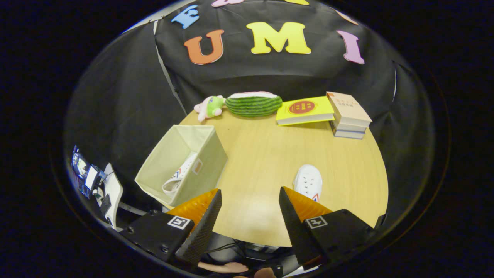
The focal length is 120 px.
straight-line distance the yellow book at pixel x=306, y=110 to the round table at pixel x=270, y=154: 29 centimetres.
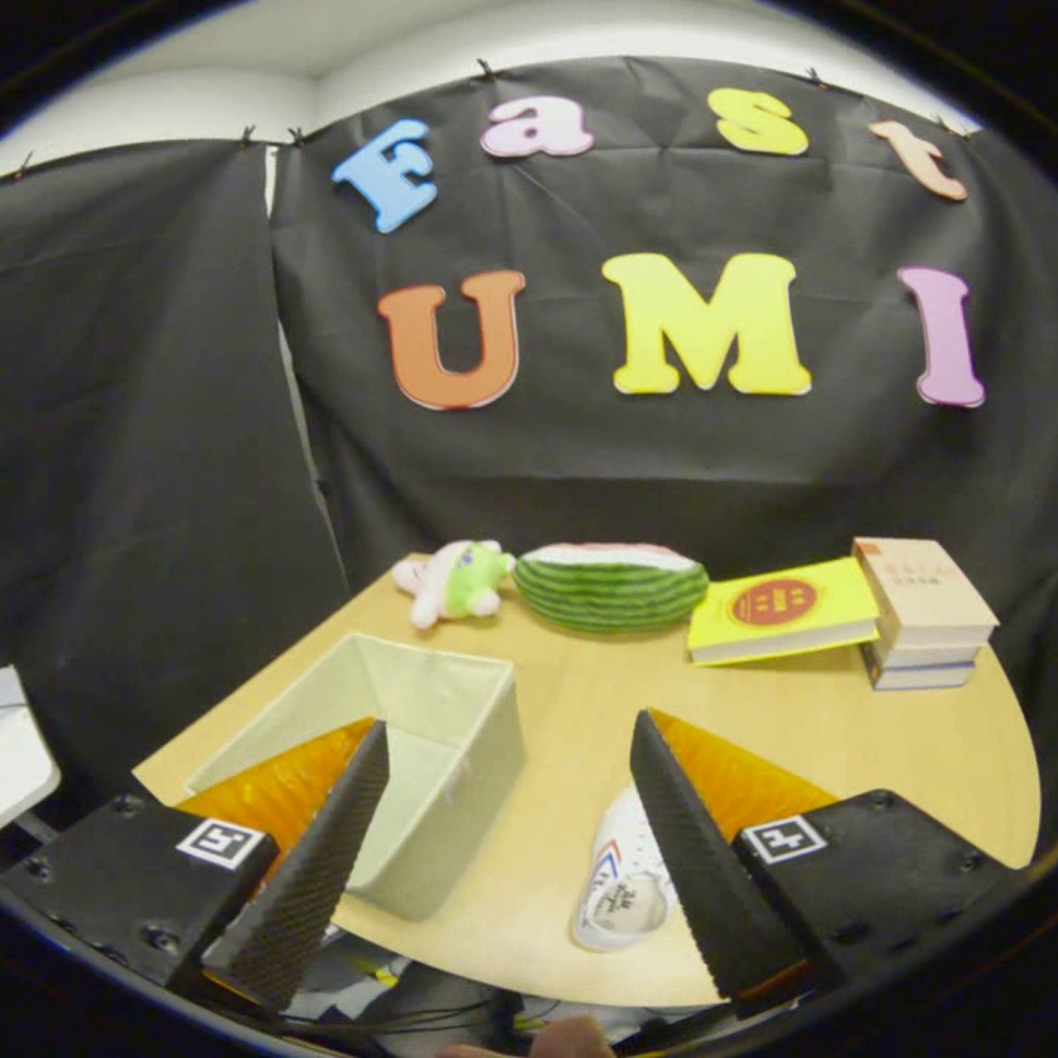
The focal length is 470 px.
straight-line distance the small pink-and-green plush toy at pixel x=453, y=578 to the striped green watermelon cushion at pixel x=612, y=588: 25 centimetres.
